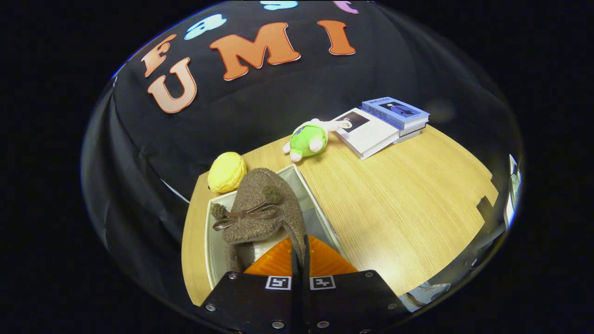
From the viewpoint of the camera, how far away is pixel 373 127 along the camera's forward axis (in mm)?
461

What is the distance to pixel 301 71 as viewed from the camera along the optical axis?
541mm

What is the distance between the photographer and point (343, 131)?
524 mm

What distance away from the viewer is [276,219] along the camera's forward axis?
0.137 meters

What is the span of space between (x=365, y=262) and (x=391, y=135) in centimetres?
41.4

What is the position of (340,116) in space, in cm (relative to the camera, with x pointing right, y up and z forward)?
(17.1, 27.8, 59.7)

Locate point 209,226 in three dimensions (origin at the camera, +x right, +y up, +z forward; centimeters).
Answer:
(-17.2, -11.5, 23.5)

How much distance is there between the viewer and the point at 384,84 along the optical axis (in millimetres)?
625

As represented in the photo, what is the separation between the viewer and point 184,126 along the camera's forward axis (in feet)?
1.957

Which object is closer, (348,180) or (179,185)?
(348,180)

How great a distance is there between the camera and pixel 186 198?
95.5 centimetres

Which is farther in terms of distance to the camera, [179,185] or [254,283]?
[179,185]

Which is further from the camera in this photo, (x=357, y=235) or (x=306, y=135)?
(x=306, y=135)

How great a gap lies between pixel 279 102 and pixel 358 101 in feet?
1.384

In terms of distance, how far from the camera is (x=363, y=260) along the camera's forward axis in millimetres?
241

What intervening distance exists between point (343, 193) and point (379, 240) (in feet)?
0.552

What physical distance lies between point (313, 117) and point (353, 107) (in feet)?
0.760

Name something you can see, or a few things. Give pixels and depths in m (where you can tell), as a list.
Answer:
- brown shoe (262, 208): 0.144 m
- open storage box (315, 204)
